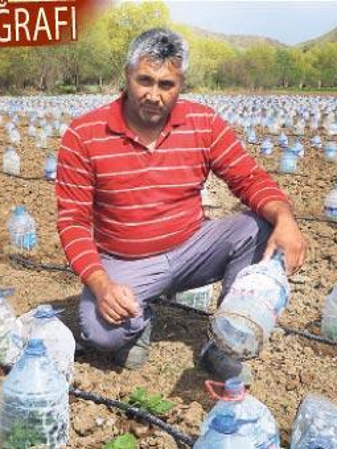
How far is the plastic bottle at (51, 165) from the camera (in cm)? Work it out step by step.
Endpoints: (51, 153), (49, 180)
Actual size ≈ 36.9 cm
Size in pixels = sqrt((51 - 49)^2 + (180 - 153)^2) = 27 px
Focal length ≈ 660 px
Depth = focal length * actual size / size in pixels = 660 * 36.9 / 27 = 902.0 cm
